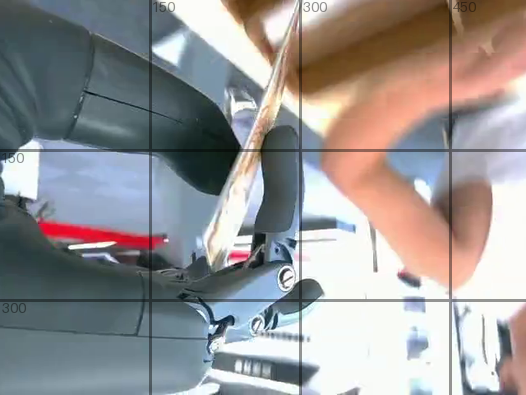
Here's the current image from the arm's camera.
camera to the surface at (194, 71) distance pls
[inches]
55.1 inches.

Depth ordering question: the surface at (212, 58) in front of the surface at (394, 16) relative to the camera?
Nope.

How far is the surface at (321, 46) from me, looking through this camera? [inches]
8.3 inches.

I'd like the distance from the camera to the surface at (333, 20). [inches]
7.7 inches.

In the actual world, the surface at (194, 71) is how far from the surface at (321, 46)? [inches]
51.1 inches.

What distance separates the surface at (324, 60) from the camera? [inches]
8.4 inches.

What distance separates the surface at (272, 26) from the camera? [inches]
8.1 inches.

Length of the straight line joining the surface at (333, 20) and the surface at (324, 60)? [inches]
0.9 inches.

